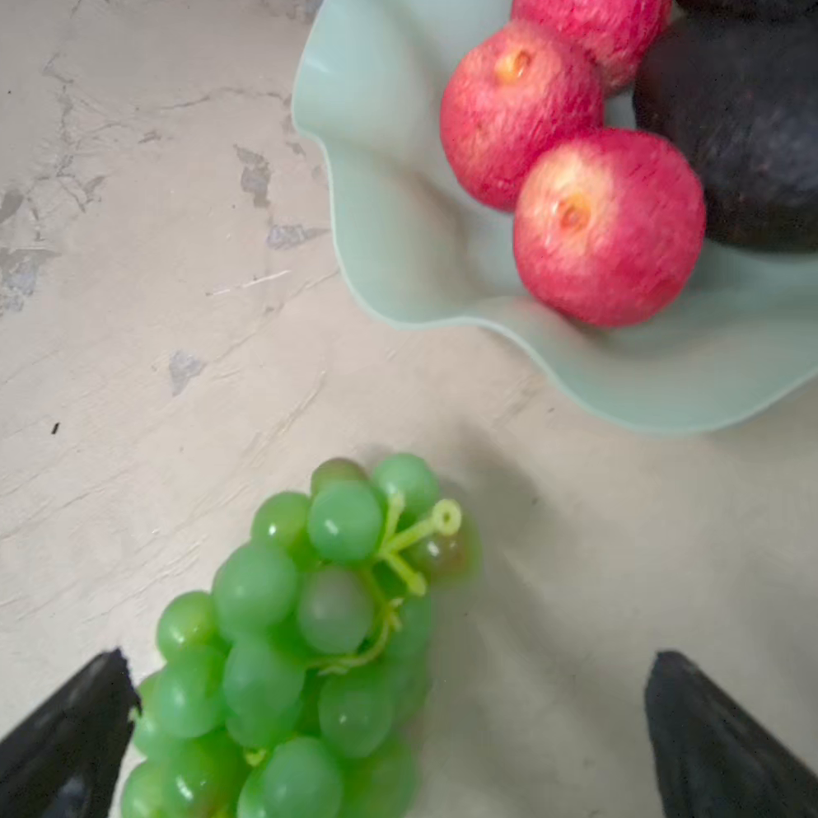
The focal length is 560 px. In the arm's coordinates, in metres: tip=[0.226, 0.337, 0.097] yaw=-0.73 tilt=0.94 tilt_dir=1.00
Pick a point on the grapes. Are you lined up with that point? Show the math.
Grapes: at (283, 639)
Spot straight below the gripper: (442, 682)
Gap right in the image ≈ -0.028 m
Gap up in the image ≈ 0.009 m
Image right, in the arm's axes = (cos(yaw), sin(yaw)) = (cos(-0.73), sin(-0.73)) = (0.745, -0.667)
Image up, in the arm's axes = (-sin(yaw), cos(yaw)) = (0.667, 0.745)
Move = gap right * image right + gap up * image up = -0.028 * (0.745, -0.667) + 0.009 * (0.667, 0.745) = (-0.015, 0.025) m
Goal = tip + move = (0.226, 0.337) + (-0.015, 0.025) = (0.211, 0.362) m
Length of the move = sqrt((-0.015)^2 + 0.025^2) = 0.029 m
Lined up (within 0.02 m)? 0.029 >= 0.02, so no
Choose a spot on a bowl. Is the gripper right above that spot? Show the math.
Bowl: at (720, 392)
Spot straight below the gripper: (442, 682)
Gap right in the image ≈ 0.075 m
Gap up in the image ≈ 0.058 m
Image right, in the arm's axes = (cos(yaw), sin(yaw)) = (cos(-0.73), sin(-0.73)) = (0.745, -0.667)
Image up, in the arm's axes = (-sin(yaw), cos(yaw)) = (0.667, 0.745)
Move = gap right * image right + gap up * image up = 0.075 * (0.745, -0.667) + 0.058 * (0.667, 0.745) = (0.095, -0.007) m
Goal = tip + move = (0.226, 0.337) + (0.095, -0.007) = (0.321, 0.330) m
Length of the move = sqrt(0.095^2 + (-0.007)^2) = 0.095 m
Lined up (within 0.02 m)? 0.095 >= 0.02, so no
